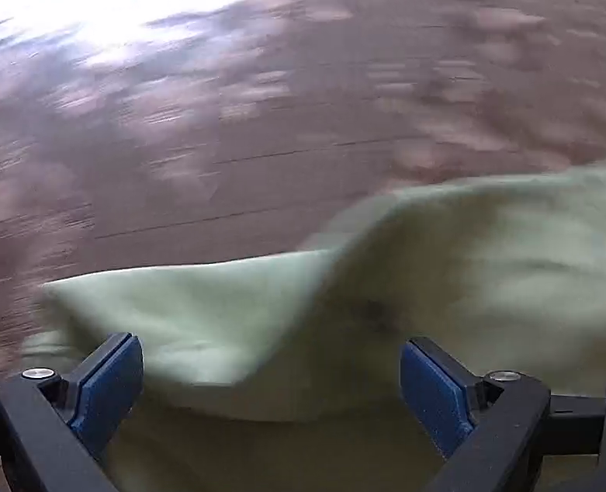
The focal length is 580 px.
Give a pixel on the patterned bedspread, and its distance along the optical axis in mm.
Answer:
[35, 120], 308 mm

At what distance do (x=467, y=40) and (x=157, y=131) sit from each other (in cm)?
25.0

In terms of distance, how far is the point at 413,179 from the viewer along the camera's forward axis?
0.327 meters

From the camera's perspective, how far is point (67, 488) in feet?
0.219

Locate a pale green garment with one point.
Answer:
(539, 261)

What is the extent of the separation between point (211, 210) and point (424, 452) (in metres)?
0.156

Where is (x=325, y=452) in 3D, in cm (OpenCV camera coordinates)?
(1.0, 8.4, 22.5)

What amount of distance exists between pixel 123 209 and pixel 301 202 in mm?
92

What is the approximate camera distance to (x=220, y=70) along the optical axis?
352 millimetres

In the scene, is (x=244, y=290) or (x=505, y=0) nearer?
(x=244, y=290)

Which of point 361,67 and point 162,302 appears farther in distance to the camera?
point 361,67

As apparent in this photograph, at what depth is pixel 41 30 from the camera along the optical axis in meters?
0.352

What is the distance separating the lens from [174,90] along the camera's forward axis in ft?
1.106

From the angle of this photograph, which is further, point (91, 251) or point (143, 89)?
point (143, 89)

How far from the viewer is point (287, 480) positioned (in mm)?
216

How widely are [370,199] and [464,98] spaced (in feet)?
0.397

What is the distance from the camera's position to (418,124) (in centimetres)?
35.3

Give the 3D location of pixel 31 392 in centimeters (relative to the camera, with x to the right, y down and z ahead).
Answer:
(-4.7, 2.6, 9.1)

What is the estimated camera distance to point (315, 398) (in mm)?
230
